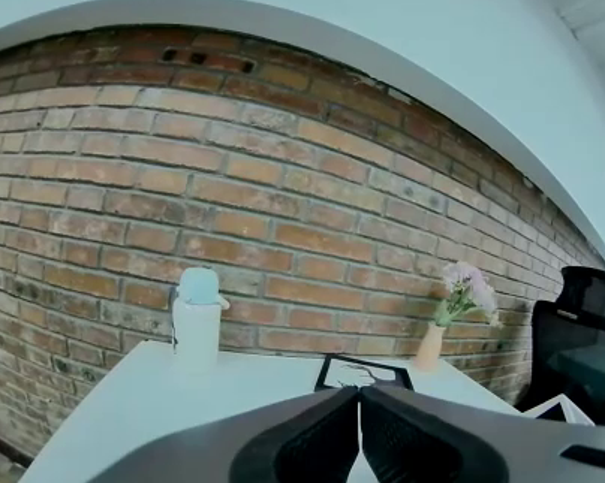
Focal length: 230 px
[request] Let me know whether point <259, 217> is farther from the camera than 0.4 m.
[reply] yes
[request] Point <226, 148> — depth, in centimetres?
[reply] That's 46.4 cm.
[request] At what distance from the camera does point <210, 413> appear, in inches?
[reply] About 10.5 in from the camera.
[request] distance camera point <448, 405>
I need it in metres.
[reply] Maybe 0.057 m.
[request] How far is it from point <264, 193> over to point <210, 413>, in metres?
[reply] Straight line: 0.398 m.
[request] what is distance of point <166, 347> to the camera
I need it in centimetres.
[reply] 42.4 cm from the camera.
